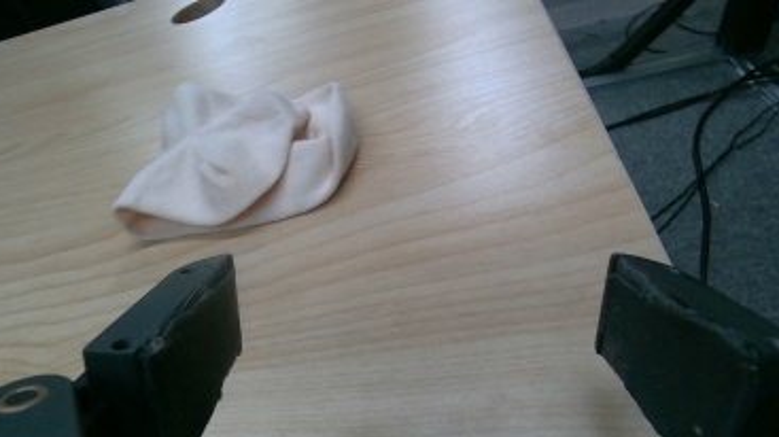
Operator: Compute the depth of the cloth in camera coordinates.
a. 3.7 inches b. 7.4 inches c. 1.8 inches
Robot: b
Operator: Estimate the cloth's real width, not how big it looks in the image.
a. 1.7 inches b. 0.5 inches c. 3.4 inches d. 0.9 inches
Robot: c
